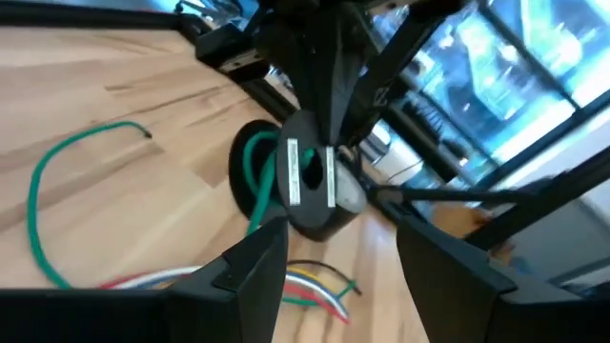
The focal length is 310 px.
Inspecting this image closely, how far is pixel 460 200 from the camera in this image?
594 millimetres

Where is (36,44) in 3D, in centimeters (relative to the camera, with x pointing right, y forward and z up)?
(-29.8, 33.6, 14.3)

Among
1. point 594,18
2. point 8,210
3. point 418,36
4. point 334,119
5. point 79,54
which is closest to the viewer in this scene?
point 334,119

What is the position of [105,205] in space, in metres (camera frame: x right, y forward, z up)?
(-0.177, 0.268, -0.027)

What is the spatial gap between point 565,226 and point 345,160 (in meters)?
1.131

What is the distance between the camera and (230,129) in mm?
480

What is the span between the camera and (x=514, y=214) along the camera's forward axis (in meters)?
0.579

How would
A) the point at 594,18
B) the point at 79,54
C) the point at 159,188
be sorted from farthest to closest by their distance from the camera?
1. the point at 594,18
2. the point at 79,54
3. the point at 159,188

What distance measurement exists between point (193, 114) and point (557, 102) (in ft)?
12.501

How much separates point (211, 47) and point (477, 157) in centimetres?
384.4

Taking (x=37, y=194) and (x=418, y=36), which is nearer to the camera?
(x=37, y=194)

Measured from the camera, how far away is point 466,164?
1.010 m

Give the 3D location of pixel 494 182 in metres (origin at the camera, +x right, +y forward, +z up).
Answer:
(2.106, 3.463, -0.089)

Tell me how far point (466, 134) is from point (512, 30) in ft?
3.633

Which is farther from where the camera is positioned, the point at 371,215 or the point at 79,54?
the point at 371,215

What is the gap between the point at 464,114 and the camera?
343.3 cm

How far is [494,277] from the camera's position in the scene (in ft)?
0.197

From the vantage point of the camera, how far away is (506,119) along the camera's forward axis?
3.303 metres

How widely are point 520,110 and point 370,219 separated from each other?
3476 mm

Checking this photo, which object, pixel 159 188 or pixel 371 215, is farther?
pixel 371 215

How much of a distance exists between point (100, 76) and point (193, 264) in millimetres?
261

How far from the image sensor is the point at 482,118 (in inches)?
133.35

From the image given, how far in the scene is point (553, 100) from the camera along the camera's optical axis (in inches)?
121.37
